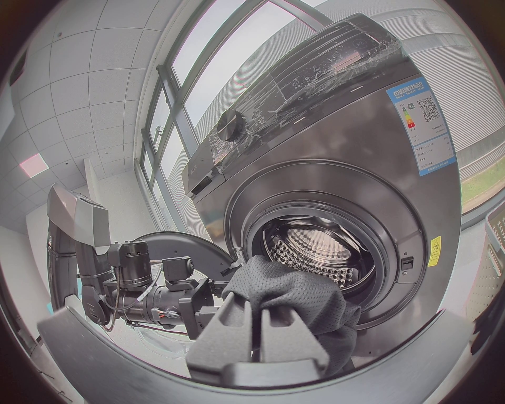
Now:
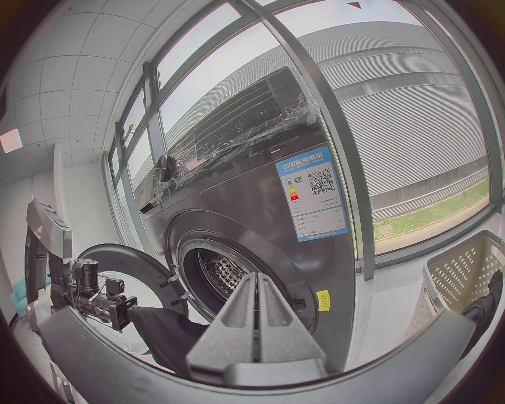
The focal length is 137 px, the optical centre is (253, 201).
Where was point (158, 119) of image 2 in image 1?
[185, 115]
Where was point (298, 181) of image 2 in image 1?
[411, 108]
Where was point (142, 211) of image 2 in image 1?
[194, 192]
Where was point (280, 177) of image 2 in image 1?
[394, 104]
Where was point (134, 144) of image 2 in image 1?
[164, 145]
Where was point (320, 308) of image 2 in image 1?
[430, 263]
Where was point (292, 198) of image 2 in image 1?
[409, 125]
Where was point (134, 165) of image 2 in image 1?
[168, 165]
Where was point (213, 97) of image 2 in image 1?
[239, 79]
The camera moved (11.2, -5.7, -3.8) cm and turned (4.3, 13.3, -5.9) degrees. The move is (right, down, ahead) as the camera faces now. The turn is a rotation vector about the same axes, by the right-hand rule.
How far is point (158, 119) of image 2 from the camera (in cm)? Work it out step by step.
Match in image 1: (185, 115)
Lens distortion: too large to triangulate
Estimated depth ~ 123.4 cm
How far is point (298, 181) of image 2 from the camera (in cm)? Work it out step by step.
Match in image 1: (411, 108)
Lens distortion: too large to triangulate
Estimated depth ~ 16.1 cm
